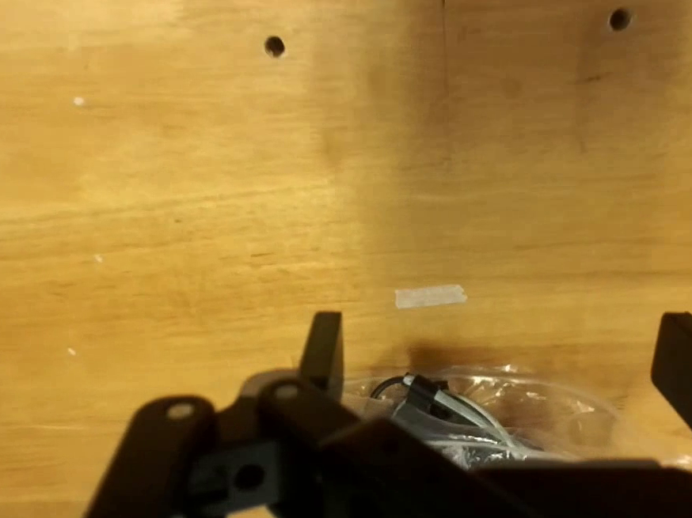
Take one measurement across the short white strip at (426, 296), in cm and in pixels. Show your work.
True span ≈ 4.1 cm
Opposite edges: (394, 300), (465, 293)
Span in the image = √((465 − 394)² + (300 − 293)²) = 71 px
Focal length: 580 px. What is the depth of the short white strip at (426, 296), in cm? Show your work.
Depth = focal length × true span / span in the image = 580 × 4.1 / 71 = 33.5 cm
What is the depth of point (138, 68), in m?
0.278
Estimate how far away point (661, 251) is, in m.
0.311
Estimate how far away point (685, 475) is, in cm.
9.4
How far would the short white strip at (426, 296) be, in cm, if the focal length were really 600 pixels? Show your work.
Depth = focal length × true span / span in the image = 600 × 4.1 / 71 = 34.6 cm
